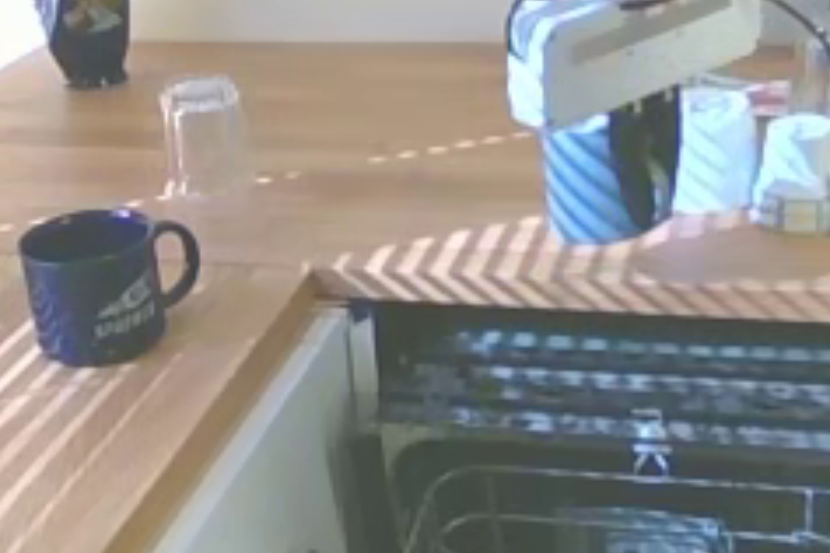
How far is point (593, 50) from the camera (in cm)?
90.9
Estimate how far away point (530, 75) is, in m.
0.890
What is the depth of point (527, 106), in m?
0.902
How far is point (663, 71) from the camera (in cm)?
94.1
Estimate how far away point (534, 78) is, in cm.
88.9
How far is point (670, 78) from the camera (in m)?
0.947
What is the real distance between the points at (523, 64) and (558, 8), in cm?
4.2
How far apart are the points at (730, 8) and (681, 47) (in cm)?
4.8
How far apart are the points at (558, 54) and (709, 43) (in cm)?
12.9
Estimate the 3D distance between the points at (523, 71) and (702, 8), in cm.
14.5
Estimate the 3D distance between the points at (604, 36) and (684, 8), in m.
0.070
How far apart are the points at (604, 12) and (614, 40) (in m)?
0.024
